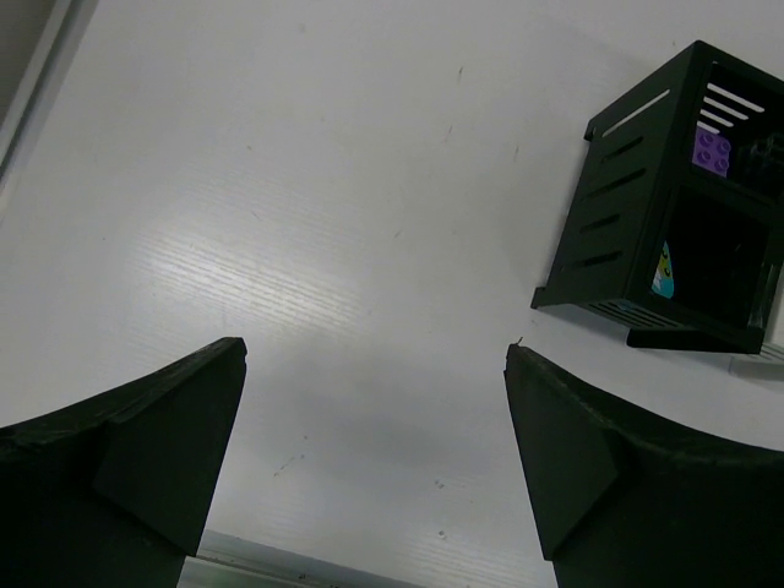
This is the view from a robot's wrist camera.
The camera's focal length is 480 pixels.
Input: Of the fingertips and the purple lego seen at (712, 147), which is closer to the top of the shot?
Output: the purple lego seen at (712, 147)
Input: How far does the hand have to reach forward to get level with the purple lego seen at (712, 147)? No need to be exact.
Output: around 25 centimeters
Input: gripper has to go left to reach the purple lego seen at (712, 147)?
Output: no
